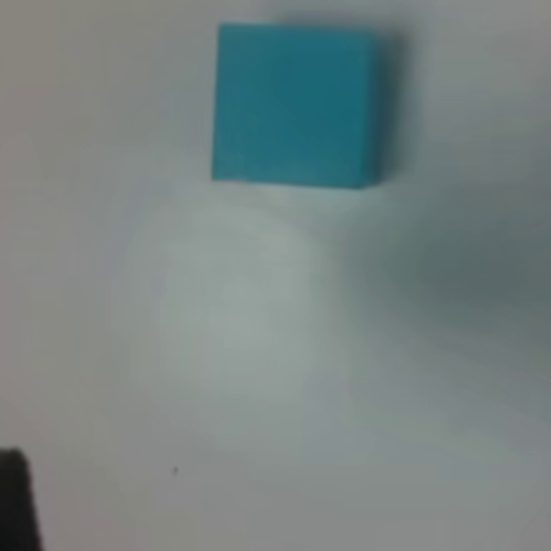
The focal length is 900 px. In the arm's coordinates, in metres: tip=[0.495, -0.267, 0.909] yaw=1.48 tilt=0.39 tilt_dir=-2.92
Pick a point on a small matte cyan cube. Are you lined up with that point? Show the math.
Small matte cyan cube: pixel (299, 102)
Spot straight below the gripper: (396, 342)
Error right in the picture ≈ -0.024 m
Error up in the picture ≈ 0.065 m
Picture right, in the arm's axes = (cos(yaw), sin(yaw)) = (cos(1.48), sin(1.48)) = (0.091, 0.996)
Picture up, in the arm's axes = (-sin(yaw), cos(yaw)) = (-0.996, 0.091)
Move = error right × picture right + error up × picture up = -0.024 × (0.091, 0.996) + 0.065 × (-0.996, 0.091) = (-0.067, -0.018) m
Goal = tip + move = (0.495, -0.267) + (-0.067, -0.018) = (0.428, -0.285) m
Length of the move = √((-0.067)² + (-0.018)²) = 0.069 m
Lined up (within 0.02 m)? 0.069 ≥ 0.02, so no
